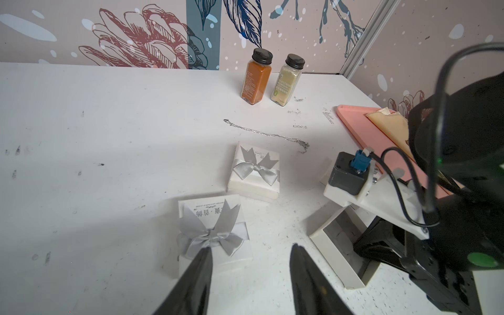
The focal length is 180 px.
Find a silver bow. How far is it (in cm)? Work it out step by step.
Pixel: (247, 166)
Edges: (241, 162), (279, 172)
Apparent size = √((279 - 241)² + (172 - 162)²) = 39 px
Physical size ≈ 6.0 cm
Distance from the camera = focal length · physical size / apparent size = 180 · 6.0 / 39 = 27.7 cm
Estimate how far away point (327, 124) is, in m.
0.465
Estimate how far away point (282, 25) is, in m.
0.529
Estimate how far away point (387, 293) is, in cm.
23.5
